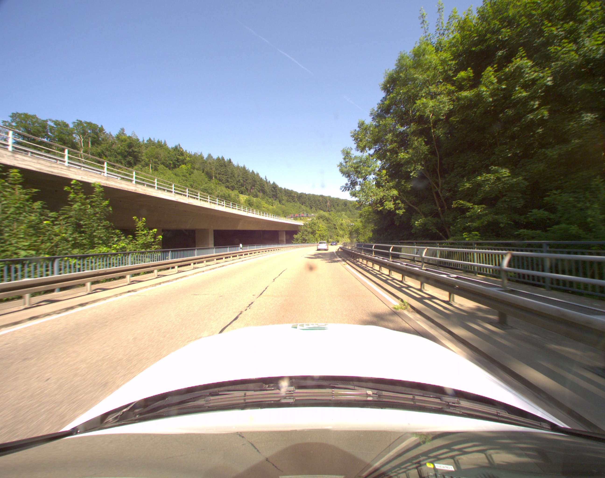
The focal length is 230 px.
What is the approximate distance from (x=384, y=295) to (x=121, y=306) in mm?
6566

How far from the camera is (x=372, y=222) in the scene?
31.0 metres

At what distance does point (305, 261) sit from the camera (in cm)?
1660

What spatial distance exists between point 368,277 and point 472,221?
6809mm

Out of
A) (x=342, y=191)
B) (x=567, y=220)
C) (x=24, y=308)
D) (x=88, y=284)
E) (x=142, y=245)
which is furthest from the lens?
(x=342, y=191)

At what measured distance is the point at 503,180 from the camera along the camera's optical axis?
9.76m

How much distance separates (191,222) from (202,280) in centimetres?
2819

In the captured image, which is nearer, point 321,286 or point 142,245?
point 321,286

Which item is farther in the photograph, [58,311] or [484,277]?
[484,277]

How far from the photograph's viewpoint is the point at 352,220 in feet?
183

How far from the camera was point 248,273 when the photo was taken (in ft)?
34.3

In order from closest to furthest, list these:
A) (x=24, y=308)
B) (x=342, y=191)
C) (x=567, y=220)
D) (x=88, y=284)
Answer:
(x=24, y=308), (x=88, y=284), (x=567, y=220), (x=342, y=191)

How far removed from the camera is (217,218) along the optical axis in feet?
131

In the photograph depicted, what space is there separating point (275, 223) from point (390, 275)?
66.4 metres

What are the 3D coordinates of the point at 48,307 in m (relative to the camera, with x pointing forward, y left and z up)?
(4.86, 5.55, -1.49)

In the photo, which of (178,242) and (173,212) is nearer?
(173,212)

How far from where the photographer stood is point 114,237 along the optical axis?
30.9ft

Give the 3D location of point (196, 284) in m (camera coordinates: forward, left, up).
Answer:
(7.98, 3.89, -1.63)

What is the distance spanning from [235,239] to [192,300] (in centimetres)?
7701

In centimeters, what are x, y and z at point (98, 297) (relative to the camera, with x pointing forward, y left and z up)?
(577, 531, -150)

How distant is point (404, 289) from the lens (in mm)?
6682

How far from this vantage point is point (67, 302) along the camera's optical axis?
5260mm

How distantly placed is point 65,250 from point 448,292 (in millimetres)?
11659
